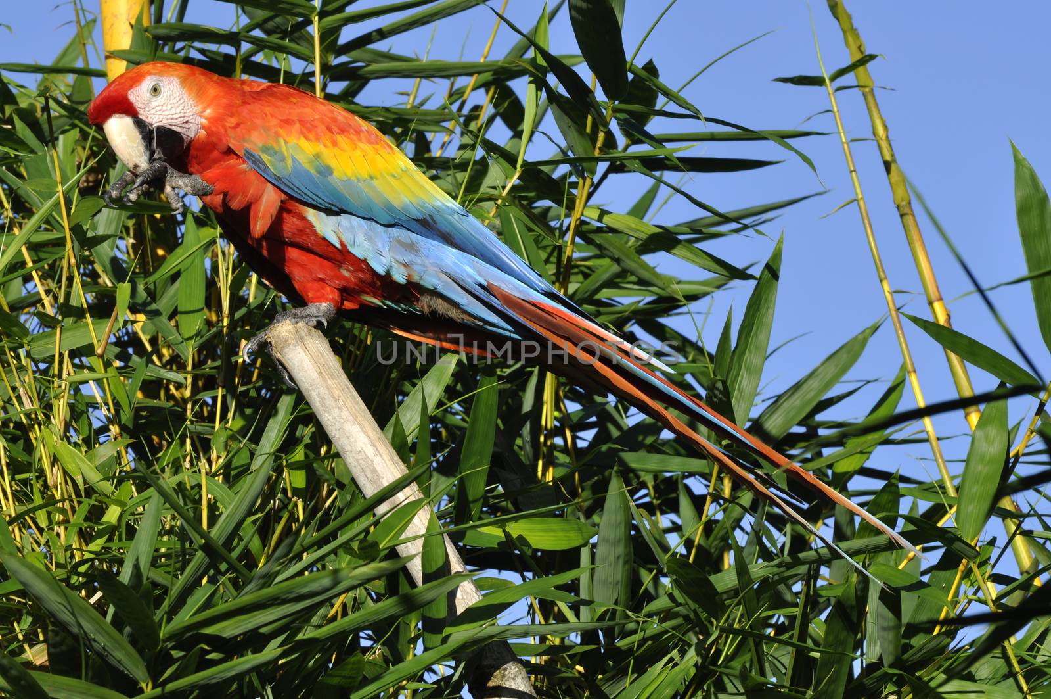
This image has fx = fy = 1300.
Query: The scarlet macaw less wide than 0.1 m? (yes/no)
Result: No.
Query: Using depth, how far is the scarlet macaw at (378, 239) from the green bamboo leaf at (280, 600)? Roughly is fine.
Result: Around 0.44 m.
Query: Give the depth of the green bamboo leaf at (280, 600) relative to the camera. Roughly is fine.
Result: Around 0.96 m.
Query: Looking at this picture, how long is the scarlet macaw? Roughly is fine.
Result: Around 0.90 m.
